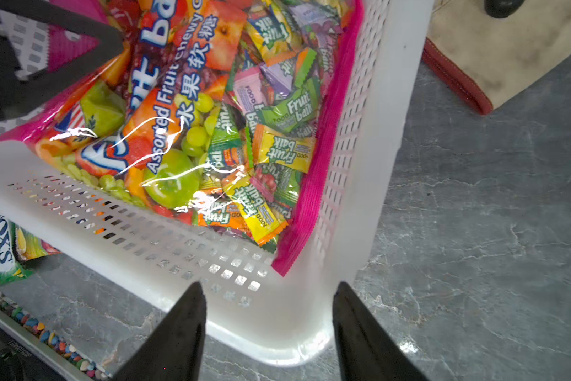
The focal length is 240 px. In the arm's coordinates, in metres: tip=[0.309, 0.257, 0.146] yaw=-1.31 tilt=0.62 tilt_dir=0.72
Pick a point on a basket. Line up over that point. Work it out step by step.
Basket: pixel (7, 183)
Going straight down, the gripper lands at: (298, 252)
Error right in the image ~ -0.251 m
Error up in the image ~ 0.043 m
Image right, in the arm's axes = (cos(yaw), sin(yaw)) = (cos(-1.31), sin(-1.31)) = (0.258, -0.966)
Image up, in the arm's axes = (-sin(yaw), cos(yaw)) = (0.966, 0.258)
Move = error right * image right + error up * image up = -0.251 * (0.258, -0.966) + 0.043 * (0.966, 0.258) = (-0.023, 0.254) m
Target = tip + move = (0.309, 0.257) + (-0.023, 0.254) = (0.286, 0.511) m
Length of the move = sqrt((-0.023)**2 + 0.254**2) = 0.255 m
Lined up to begin with (within 0.02 m)? 0.255 >= 0.02, so no
